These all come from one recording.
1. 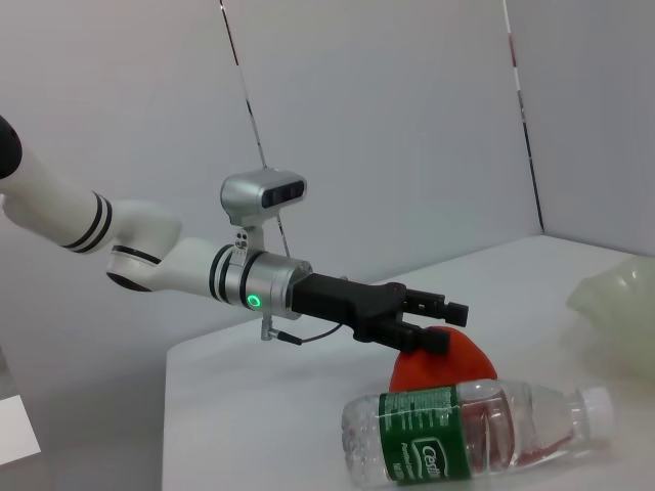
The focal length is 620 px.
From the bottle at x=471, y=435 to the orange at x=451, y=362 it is 9 centimeters.
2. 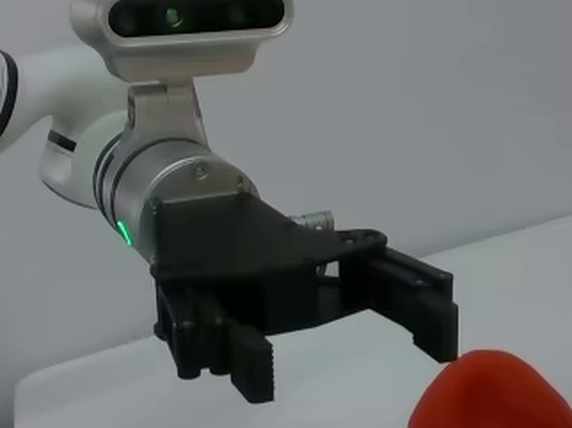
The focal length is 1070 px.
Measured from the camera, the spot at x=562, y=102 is 94 centimeters away.
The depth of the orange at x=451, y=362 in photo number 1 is 49 centimeters.
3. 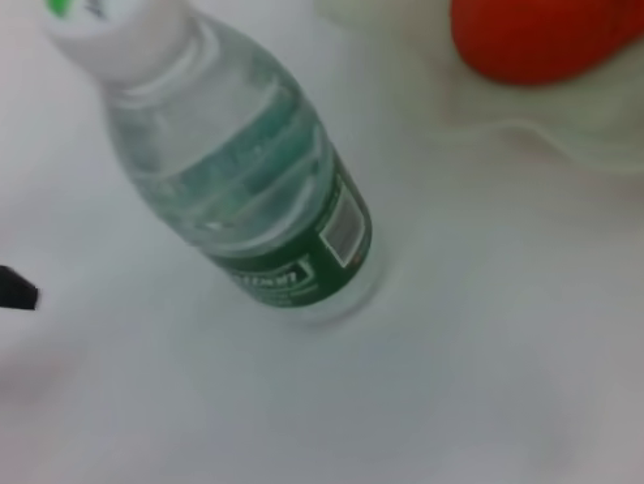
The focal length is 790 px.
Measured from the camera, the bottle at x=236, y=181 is 22 centimeters away.
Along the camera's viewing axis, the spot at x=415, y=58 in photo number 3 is 35 centimeters out.
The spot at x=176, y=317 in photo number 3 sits 34 centimeters from the camera.
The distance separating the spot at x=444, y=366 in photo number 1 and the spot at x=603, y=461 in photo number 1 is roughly 13 centimeters.
